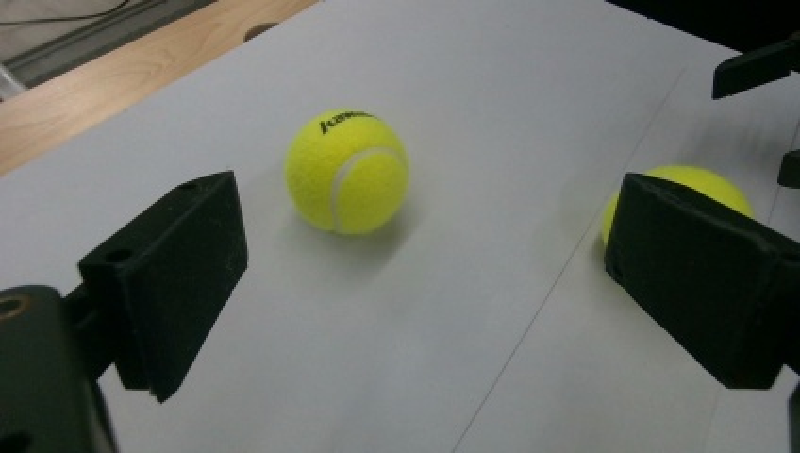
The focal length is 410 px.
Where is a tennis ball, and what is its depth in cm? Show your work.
Pixel: (346, 168)
Edge pixels: (285, 171), (408, 171)
Size in pixels = 408 - 285 = 123 px
Actual size ≈ 6.2 cm
Depth = focal length · actual size / size in pixels = 410 · 6.2 / 123 = 20.7 cm
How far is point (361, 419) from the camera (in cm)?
18.5
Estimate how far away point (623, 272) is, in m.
0.091
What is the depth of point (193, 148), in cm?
27.0
